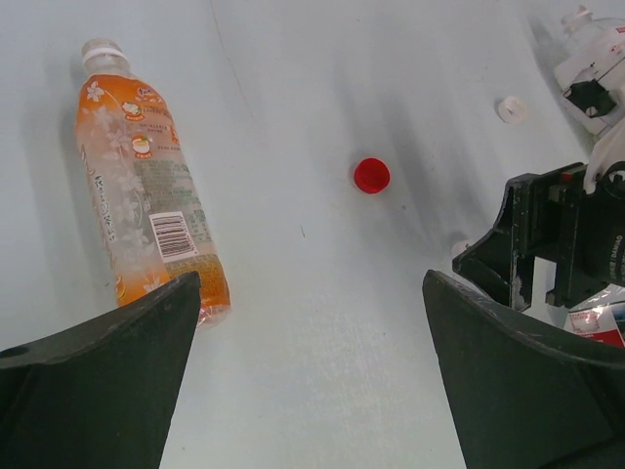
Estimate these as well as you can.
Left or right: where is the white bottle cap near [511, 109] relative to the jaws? Right
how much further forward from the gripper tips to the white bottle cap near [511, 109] 31.6 cm
